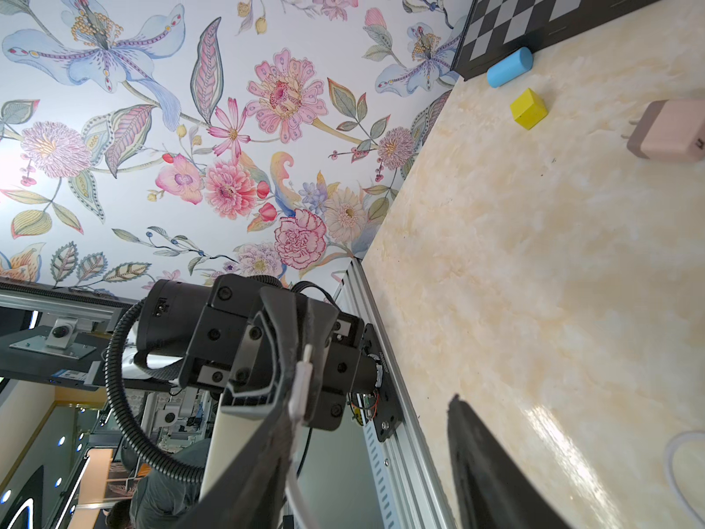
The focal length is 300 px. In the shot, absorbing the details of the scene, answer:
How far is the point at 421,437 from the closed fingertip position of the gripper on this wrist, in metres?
0.40

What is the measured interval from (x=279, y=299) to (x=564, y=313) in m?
0.29

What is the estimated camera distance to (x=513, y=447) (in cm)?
30.8

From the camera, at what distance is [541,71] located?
375 mm

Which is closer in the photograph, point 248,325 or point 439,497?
point 248,325

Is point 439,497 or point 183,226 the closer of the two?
point 439,497

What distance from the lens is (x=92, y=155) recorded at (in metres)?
0.58

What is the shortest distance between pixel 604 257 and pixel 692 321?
7.6 cm

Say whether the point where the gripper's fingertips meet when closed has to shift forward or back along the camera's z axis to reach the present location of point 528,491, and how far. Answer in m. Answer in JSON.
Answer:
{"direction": "back", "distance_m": 0.035}

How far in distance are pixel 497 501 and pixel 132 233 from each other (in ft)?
2.63

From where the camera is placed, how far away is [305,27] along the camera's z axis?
1.730ft

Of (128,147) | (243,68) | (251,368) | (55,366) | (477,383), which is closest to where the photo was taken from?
(251,368)

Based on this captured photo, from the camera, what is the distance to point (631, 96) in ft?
0.89

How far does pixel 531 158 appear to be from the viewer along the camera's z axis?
36.0 cm

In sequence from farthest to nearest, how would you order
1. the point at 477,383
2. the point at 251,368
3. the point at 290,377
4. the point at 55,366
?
1. the point at 55,366
2. the point at 477,383
3. the point at 251,368
4. the point at 290,377

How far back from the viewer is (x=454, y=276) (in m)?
0.44

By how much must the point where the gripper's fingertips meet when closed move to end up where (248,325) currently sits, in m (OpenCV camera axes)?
(-0.062, -0.017, 0.068)

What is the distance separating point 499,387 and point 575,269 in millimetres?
147

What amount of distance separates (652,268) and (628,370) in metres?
0.08

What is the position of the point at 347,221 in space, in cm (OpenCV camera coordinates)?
(-1.0, -10.4, 74.6)

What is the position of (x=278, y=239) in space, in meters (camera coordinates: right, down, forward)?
(-0.180, -0.059, 0.740)

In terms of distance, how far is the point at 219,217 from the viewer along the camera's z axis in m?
0.69

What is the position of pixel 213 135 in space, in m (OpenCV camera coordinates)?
(-0.274, -0.239, 0.597)

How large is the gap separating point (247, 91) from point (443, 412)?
2.014 feet

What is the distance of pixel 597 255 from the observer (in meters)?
0.27

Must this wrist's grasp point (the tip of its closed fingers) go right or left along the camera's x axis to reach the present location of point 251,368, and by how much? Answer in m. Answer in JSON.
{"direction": "left", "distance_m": 0.059}

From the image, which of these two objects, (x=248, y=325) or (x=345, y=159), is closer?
(x=248, y=325)
